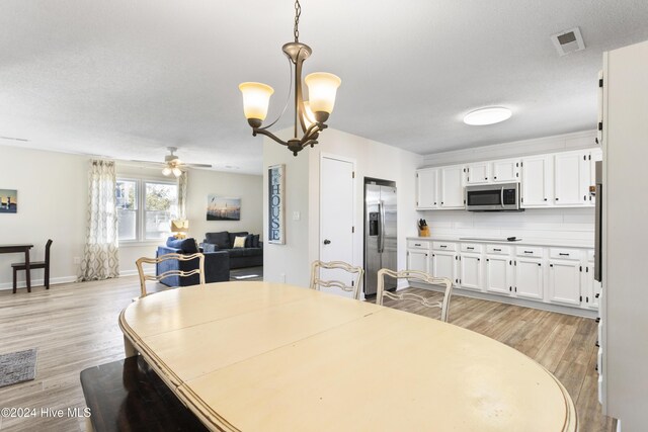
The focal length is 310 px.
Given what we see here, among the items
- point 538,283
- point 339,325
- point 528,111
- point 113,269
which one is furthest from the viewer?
point 113,269

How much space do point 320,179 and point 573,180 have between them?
3.34 metres

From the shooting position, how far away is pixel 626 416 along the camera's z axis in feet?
5.41

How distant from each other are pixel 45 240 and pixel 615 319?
7.84 metres

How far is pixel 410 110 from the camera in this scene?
350 cm

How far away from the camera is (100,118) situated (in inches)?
149

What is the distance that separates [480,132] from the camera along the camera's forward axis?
14.2 ft

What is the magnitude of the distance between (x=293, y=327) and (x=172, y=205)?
278 inches

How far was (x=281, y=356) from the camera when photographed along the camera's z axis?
1.03m

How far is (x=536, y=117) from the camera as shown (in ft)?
12.1

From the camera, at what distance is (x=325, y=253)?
4.07 meters

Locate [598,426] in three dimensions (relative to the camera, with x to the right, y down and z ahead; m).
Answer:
(1.63, 1.25, 1.84)

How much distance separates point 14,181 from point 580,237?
358 inches

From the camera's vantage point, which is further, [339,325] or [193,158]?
[193,158]

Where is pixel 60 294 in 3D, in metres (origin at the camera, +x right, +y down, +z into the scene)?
(-4.20, 1.26, 4.95)

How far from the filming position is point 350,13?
184cm

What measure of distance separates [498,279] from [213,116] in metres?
4.45

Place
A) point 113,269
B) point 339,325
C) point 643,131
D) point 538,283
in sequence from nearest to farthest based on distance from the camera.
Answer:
point 339,325
point 643,131
point 538,283
point 113,269

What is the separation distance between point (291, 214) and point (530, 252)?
10.7 feet

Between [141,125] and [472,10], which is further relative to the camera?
[141,125]

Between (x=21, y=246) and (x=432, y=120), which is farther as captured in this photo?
(x=21, y=246)

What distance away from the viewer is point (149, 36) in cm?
210

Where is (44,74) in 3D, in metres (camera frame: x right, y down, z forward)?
(-2.36, -1.20, 2.62)
